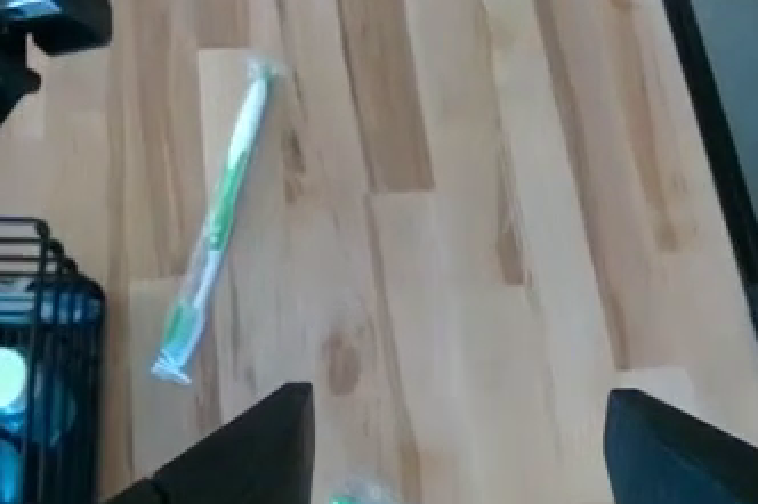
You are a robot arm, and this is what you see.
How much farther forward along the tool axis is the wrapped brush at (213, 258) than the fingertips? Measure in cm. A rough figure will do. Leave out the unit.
29
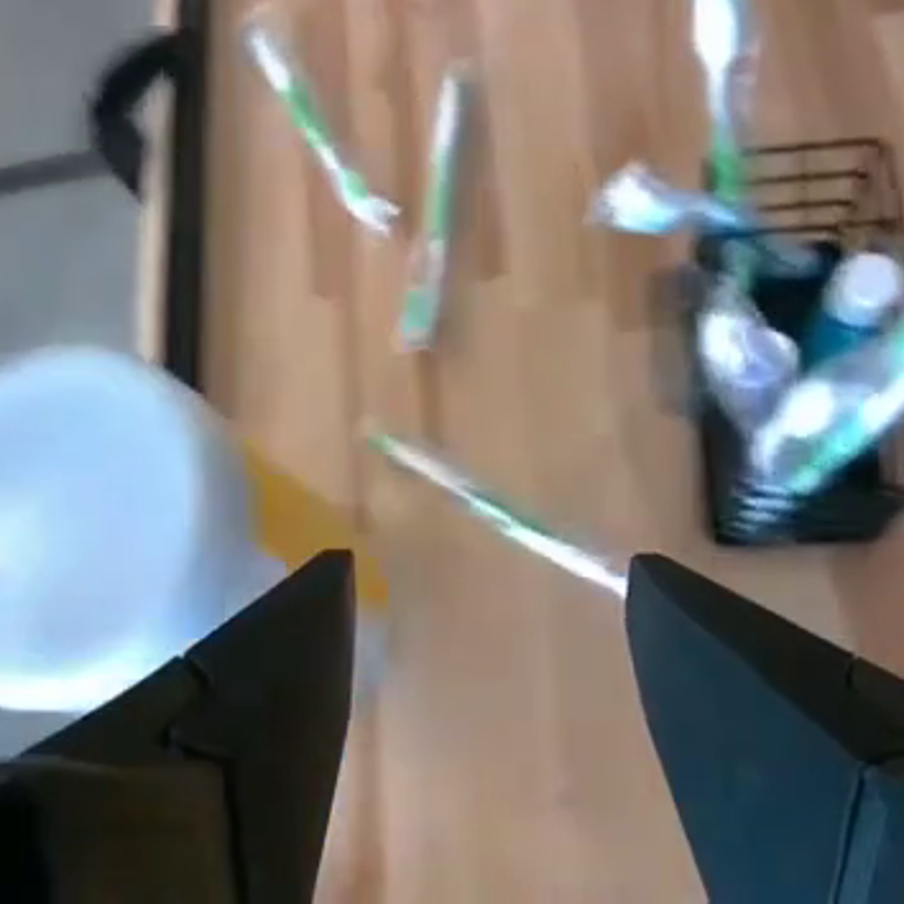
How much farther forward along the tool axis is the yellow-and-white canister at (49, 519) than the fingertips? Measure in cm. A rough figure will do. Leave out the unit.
12
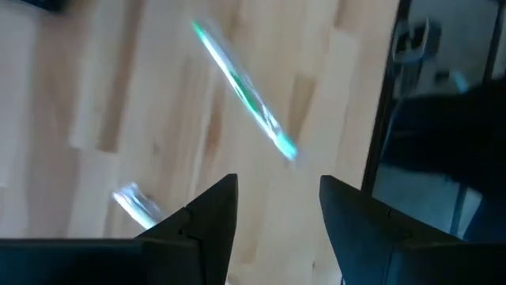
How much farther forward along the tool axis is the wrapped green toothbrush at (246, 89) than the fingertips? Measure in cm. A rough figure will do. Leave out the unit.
20
